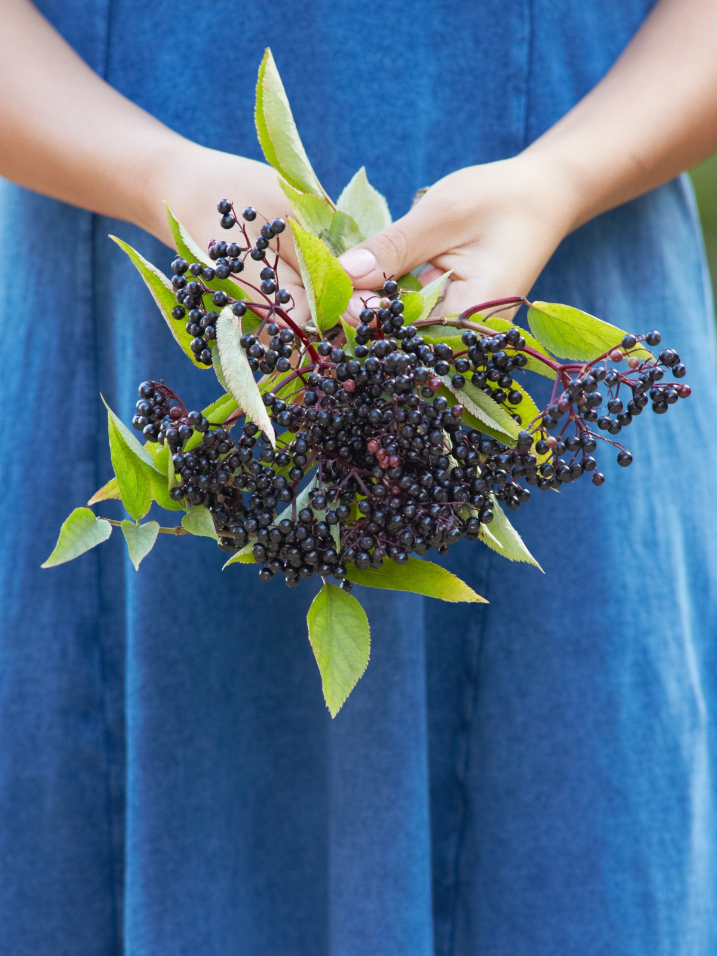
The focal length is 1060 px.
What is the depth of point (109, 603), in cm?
69.1
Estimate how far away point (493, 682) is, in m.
0.669
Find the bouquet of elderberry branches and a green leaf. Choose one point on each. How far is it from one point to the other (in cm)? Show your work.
Bouquet of elderberry branches: pixel (354, 409), depth ≈ 46.0 cm
Green leaf: pixel (281, 131), depth ≈ 54.5 cm
Offset across the image ≈ 15.3 cm
Depth offset = 54.5 - 46.0 = 8.5 cm
Distance = √(offset across the image² + depth offset²) = √(15.3² + 8.5²) = 17.5 cm
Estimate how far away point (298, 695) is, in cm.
67.8
